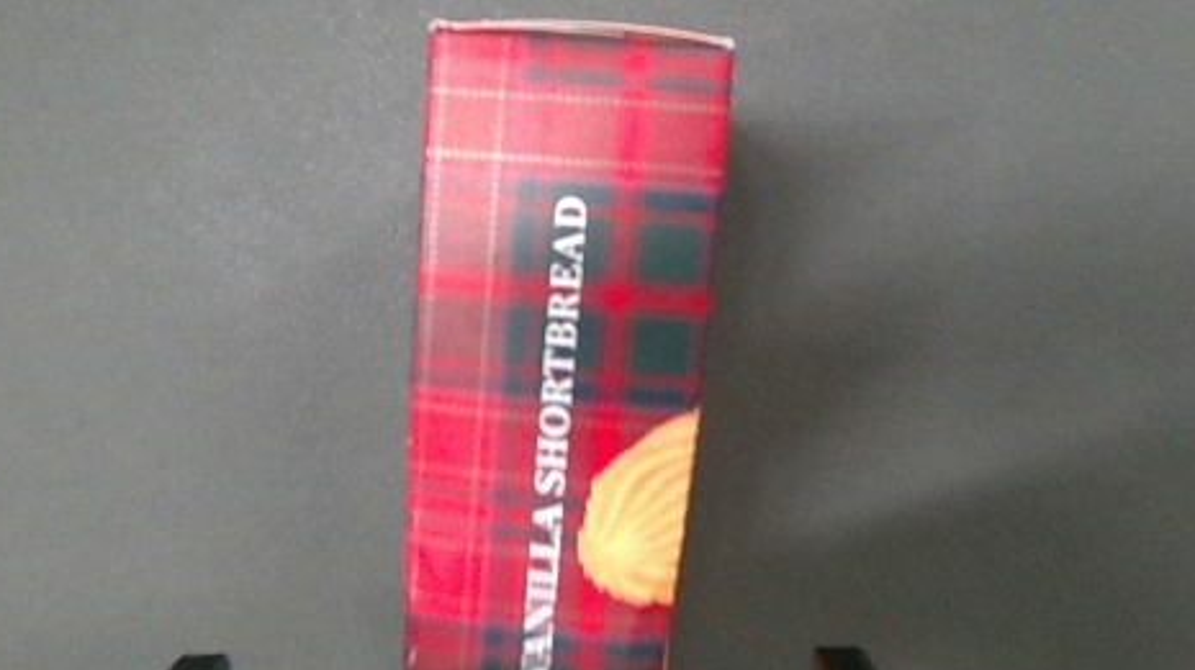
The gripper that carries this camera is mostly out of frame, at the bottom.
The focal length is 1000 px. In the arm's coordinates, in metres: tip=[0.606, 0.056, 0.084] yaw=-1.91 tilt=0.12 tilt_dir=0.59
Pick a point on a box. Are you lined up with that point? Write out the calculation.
Box: pixel (564, 481)
Spot straight below the gripper: (516, 658)
Error right in the image ≈ 0.012 m
Error up in the image ≈ 0.035 m
Image right, in the arm's axes = (cos(yaw), sin(yaw)) = (cos(-1.91), sin(-1.91)) = (-0.333, -0.943)
Image up, in the arm's axes = (-sin(yaw), cos(yaw)) = (0.943, -0.333)
Move = error right * image right + error up * image up = 0.012 * (-0.333, -0.943) + 0.035 * (0.943, -0.333) = (0.029, -0.023) m
Target = tip + move = (0.606, 0.056) + (0.029, -0.023) = (0.635, 0.033) m
Length of the move = sqrt(0.029^2 + (-0.023)^2) = 0.037 m
Lined up (within 0.02 m)? 0.037 >= 0.02, so no
